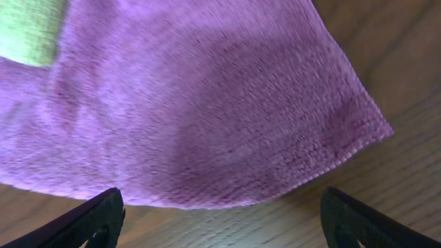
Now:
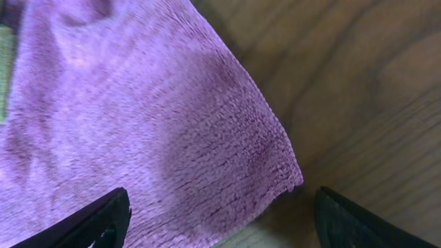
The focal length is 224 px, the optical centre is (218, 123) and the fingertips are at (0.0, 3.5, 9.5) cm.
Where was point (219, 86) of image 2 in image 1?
[299, 44]
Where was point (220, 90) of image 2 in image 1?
[299, 48]
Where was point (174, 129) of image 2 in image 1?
[249, 83]
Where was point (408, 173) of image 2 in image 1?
out of view
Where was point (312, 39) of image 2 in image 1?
[399, 5]
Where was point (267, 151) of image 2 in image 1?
[347, 108]
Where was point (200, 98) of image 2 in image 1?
[277, 54]
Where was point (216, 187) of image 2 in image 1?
[291, 140]
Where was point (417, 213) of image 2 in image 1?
out of view
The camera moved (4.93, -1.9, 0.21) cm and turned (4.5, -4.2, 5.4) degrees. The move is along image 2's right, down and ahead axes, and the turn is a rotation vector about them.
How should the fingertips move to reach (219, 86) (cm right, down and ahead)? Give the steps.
In image 1: (299, 44)
Lens distortion: small
Without the rotation = (299, 44) rotated by (-4.5, 4.2, -5.4) degrees = (309, 53)
Parallax in x = 309 - 219 = 90 px
Pixels from centre = 309 - 218 = 91 px
Depth = (focal length * move right - pixels from centre * move ahead) / parallax = (224 * 4.93 - 91 * 0.21) / 90 = (1104.32 - 19.11) / 90 = 1085.21 / 90 = 12.1 cm
Right of the camera = (x - centre x) * depth / focal length = (219 - 218) * 12.1 / 224 = 0.1 cm
Down from the camera = (y - centre y) * depth / focal length = (86 - 123) * 12.1 / 224 = -2.0 cm
Offset = (right, down, depth) - fingertips = (0.1, -2.0, 12.1) - (0.0, 3.5, 9.5) = (0.1, -5.5, 2.6) cm
Between the fingers? no
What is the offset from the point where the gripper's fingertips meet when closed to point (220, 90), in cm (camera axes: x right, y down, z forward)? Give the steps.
In image 1: (299, 48)
Lens distortion: small
Without the rotation = (299, 48) rotated by (-4.5, 4.2, -5.4) degrees = (309, 57)
Parallax in x = 309 - 220 = 89 px
Pixels from centre = 309 - 218 = 91 px
Depth = (focal length * move right - pixels from centre * move ahead) / parallax = (224 * 4.93 - 91 * 0.21) / 89 = (1104.32 - 19.11) / 89 = 1085.21 / 89 = 12.2 cm
Right of the camera = (x - centre x) * depth / focal length = (220 - 218) * 12.2 / 224 = 0.1 cm
Down from the camera = (y - centre y) * depth / focal length = (90 - 123) * 12.2 / 224 = -1.8 cm
Offset = (right, down, depth) - fingertips = (0.1, -1.8, 12.2) - (0.0, 3.5, 9.5) = (0.1, -5.3, 2.7) cm
Between the fingers? no
